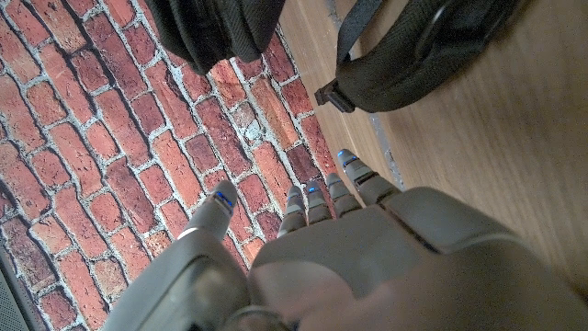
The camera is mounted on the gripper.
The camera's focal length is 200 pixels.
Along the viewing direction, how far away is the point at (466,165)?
About 14.9 centimetres

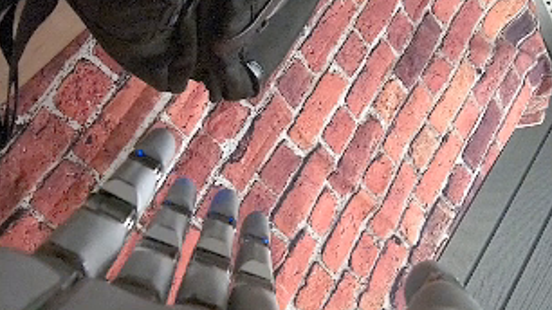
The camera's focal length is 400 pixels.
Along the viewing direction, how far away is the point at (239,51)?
About 30.0 centimetres

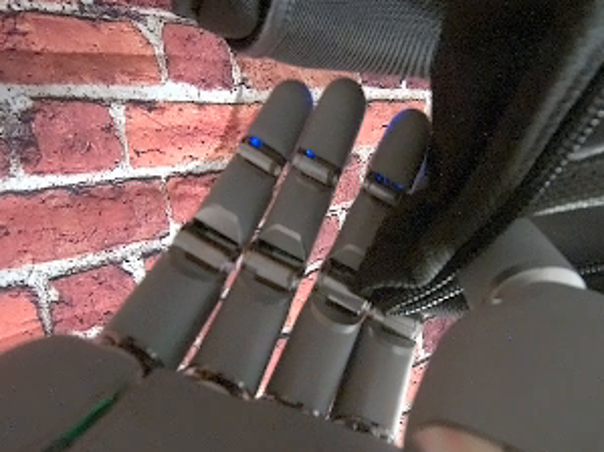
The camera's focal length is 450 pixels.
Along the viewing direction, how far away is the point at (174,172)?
About 51.5 centimetres

